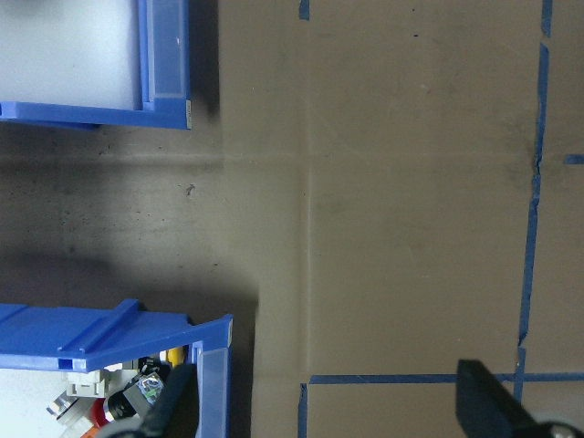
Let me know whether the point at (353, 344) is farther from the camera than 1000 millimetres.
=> Nope
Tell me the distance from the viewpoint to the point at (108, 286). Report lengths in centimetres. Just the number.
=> 43.8
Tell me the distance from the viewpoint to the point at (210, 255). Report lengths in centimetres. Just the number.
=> 43.5
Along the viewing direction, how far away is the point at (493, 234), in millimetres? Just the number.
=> 435
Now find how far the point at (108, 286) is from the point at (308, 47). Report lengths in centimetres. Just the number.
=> 31.6
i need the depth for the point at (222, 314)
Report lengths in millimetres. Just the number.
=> 445
